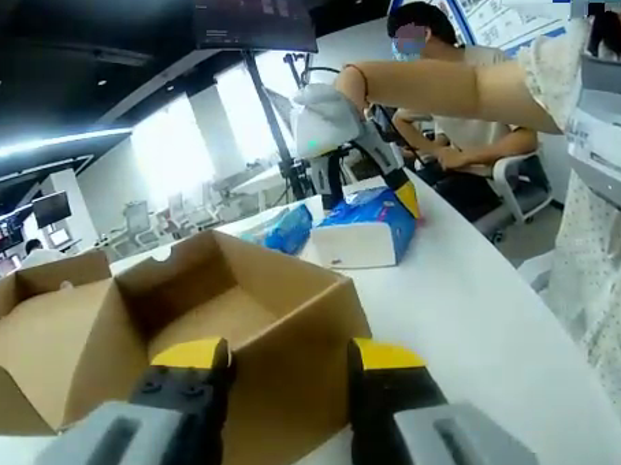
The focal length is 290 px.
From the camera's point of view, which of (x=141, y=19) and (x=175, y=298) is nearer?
(x=175, y=298)

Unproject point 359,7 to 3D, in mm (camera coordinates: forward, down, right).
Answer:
(3545, -3568, 888)

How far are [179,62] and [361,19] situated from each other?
9.732 ft

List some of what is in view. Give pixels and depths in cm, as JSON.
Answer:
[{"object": "open cardboard shoe box", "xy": [234, 334], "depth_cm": 27.5}, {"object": "white table", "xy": [467, 323], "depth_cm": 19.4}, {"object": "blue tissue pack", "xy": [372, 224], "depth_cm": 29.1}]

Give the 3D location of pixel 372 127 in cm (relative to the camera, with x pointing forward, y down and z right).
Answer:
(32.0, -12.2, 7.5)

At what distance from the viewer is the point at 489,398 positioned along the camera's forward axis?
0.413 feet

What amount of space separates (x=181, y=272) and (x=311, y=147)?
227mm

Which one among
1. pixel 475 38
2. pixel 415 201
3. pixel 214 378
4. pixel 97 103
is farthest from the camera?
pixel 97 103

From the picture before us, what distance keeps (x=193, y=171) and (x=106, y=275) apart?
473.4 cm

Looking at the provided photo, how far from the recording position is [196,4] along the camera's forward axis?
1.888 ft

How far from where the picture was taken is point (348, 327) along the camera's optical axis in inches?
4.97

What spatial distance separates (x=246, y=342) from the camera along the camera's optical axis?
0.344ft

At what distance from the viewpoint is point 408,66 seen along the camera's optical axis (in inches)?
13.34

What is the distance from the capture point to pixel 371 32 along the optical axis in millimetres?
3797

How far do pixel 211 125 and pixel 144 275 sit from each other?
4.657 m

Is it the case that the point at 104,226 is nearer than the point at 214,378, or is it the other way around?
the point at 214,378

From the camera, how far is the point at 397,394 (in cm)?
7.6

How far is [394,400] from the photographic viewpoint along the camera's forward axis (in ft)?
0.242
